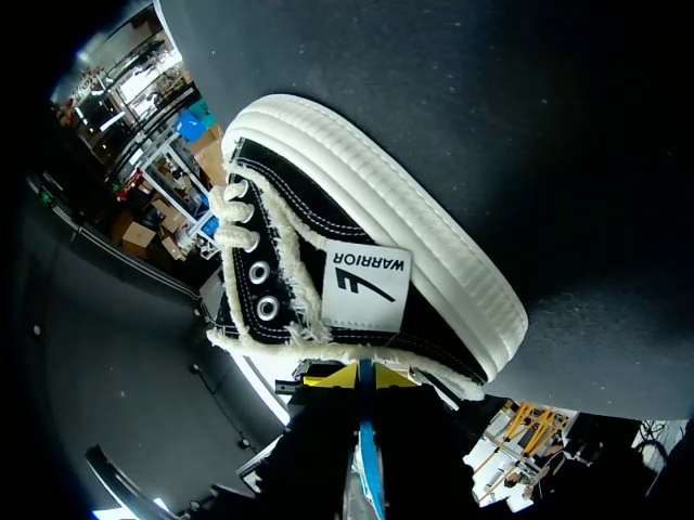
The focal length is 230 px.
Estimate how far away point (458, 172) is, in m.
0.073
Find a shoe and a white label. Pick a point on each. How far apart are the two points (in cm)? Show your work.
Shoe: pixel (315, 189), depth: about 9.7 cm
White label: pixel (367, 276), depth: about 9.3 cm
Offset in the image plane: about 4.6 cm
Depth offset = 9.7 - 9.3 = 0.4 cm
Straight-line distance = sqrt(offset in the image plane^2 + depth offset^2) = sqrt(4.6^2 + 0.4^2) = 4.6 cm
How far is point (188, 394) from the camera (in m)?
2.058
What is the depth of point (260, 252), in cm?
10.4
